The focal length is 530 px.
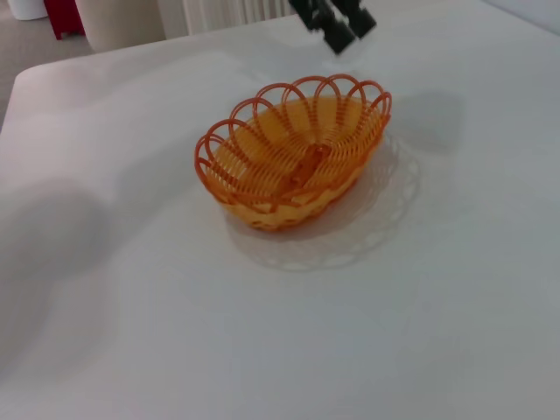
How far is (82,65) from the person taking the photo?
642 millimetres

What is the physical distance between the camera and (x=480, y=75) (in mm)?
512

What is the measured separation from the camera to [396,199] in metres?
0.372

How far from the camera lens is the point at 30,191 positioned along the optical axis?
43.0cm

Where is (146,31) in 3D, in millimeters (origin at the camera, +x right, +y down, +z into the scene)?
(-384, -494, 1472)

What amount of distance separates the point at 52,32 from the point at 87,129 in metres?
1.800

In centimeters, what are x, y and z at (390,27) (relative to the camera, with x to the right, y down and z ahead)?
(12.5, -21.9, 63.6)

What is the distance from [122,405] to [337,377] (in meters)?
0.107

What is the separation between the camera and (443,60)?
546mm

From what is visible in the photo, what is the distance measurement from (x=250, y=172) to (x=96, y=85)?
0.936 feet

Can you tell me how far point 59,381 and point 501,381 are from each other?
0.222 meters

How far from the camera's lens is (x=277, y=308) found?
30.4cm

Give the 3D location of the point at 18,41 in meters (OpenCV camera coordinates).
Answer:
(-0.999, -0.635, 2.000)

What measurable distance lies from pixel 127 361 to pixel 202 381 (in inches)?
1.79

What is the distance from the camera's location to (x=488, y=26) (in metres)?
0.607

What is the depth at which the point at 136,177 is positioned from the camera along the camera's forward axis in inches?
16.99

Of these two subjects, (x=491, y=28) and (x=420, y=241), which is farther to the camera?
(x=491, y=28)

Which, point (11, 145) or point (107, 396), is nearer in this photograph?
point (107, 396)

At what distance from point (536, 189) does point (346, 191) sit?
0.128 meters

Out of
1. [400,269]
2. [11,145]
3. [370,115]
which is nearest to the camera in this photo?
[400,269]

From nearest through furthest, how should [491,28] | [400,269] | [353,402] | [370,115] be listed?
1. [353,402]
2. [400,269]
3. [370,115]
4. [491,28]

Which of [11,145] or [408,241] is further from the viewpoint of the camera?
[11,145]

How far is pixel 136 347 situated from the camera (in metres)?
0.292
